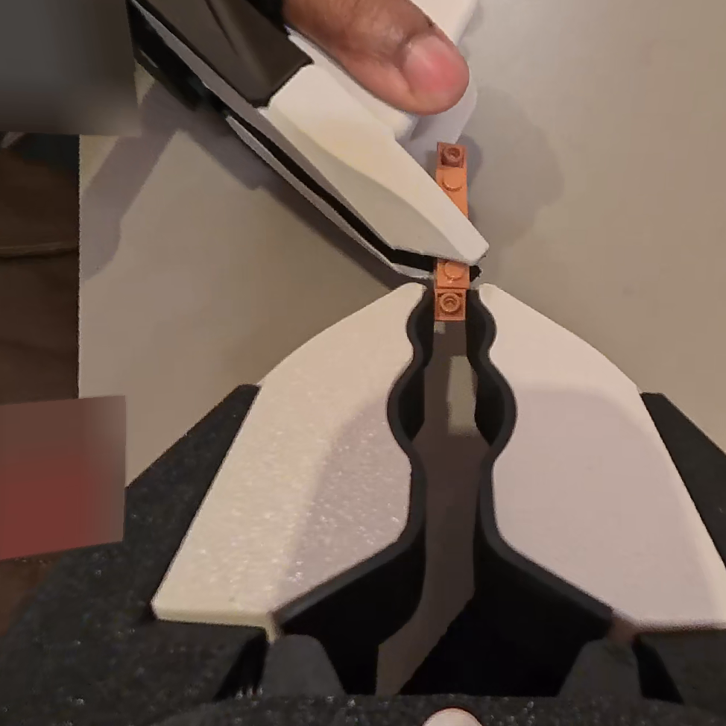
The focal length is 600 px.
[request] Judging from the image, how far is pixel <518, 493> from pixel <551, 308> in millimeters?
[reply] approx. 113 mm
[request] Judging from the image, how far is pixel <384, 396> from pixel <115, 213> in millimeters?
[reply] approx. 205 mm
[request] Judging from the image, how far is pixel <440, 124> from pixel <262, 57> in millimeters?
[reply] approx. 61 mm
